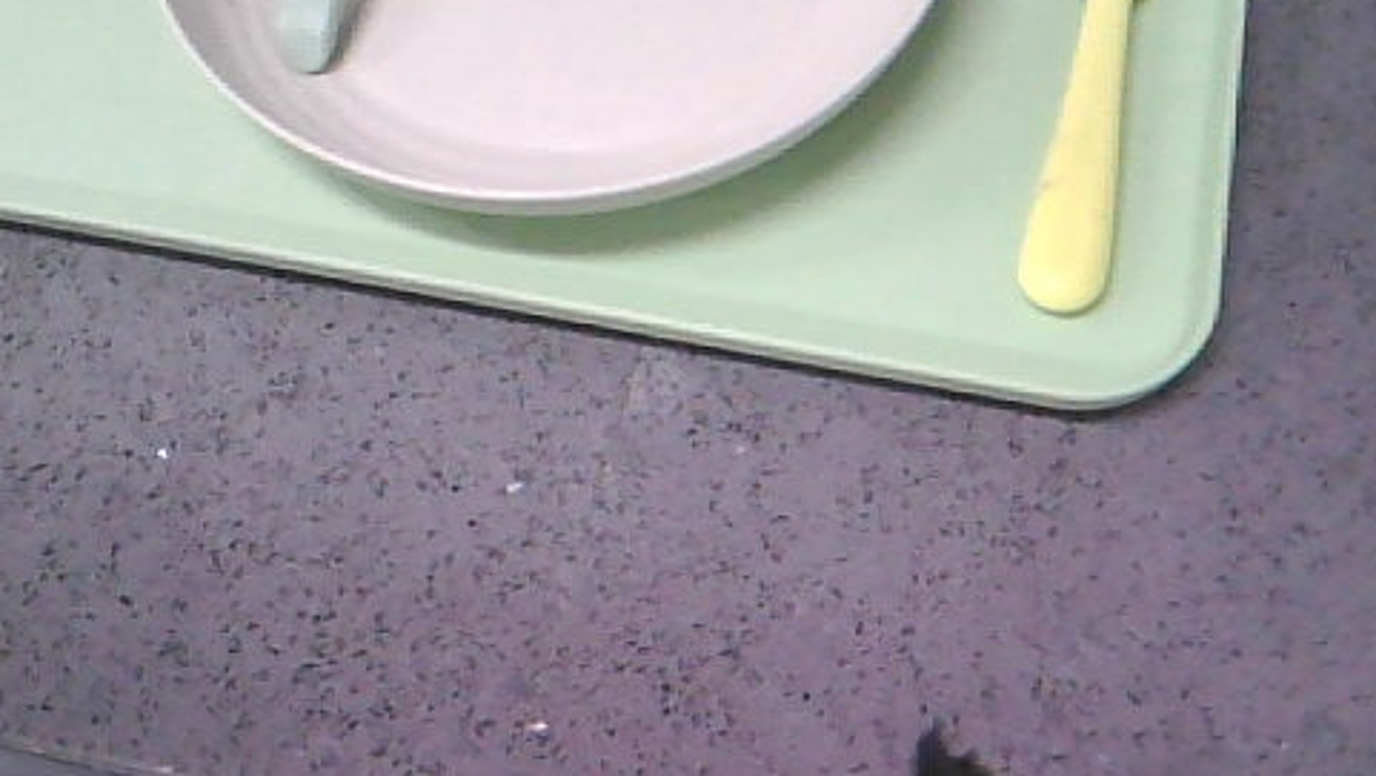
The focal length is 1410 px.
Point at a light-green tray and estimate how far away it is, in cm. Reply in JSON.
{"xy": [12, 78], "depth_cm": 40.1}
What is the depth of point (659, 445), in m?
0.35
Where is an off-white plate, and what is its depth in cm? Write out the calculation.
Location: (599, 27)
Opposite edges: (178, 27), (916, 27)
Size in pixels = 916 - 178 = 738 px
Real size ≈ 19.3 cm
Depth = focal length * real size / size in pixels = 1410 * 19.3 / 738 = 36.9 cm
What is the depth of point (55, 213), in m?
0.37
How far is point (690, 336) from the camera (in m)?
0.35
